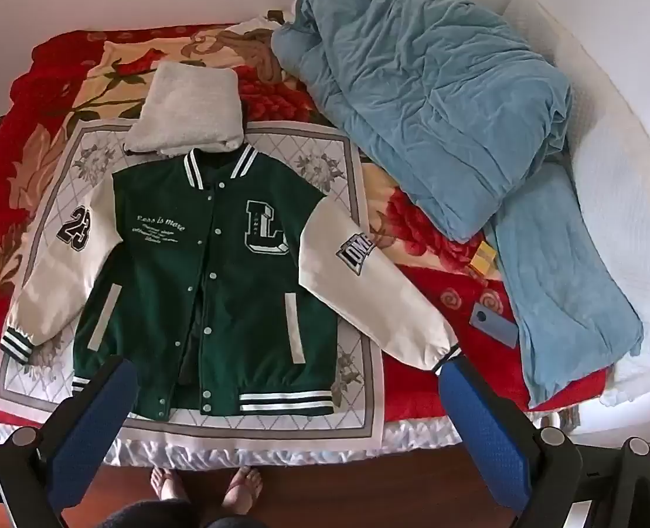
[request] What's the depth of the crumpled blue quilt located at x=438, y=102 in this frame? Answer in mm. Roughly is fine. Answer in JSON.
[reply] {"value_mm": 823}
[request] What's the depth of the blue phone located at x=496, y=325 in this frame? Answer in mm. Roughly is fine. Answer in JSON.
[reply] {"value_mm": 784}
[request] What's the depth of the point at x=552, y=360 in this frame? Answer in mm. Roughly is fine. Answer in JSON.
[reply] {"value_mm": 722}
[request] What's the depth of the point at x=262, y=400 in this frame? Answer in mm. Roughly is fine. Answer in JSON.
[reply] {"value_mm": 595}
[request] What's the depth of the point at x=385, y=510 in this frame? Answer in mm. Roughly is fine. Answer in JSON.
[reply] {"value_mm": 969}
[request] What's the depth of the point at x=425, y=179 in this frame? Answer in mm. Roughly is fine. Answer in JSON.
[reply] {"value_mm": 843}
[request] I'd like the distance from the camera to the point at x=40, y=326. Answer in mm. Roughly is fine. Answer in JSON.
[reply] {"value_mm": 556}
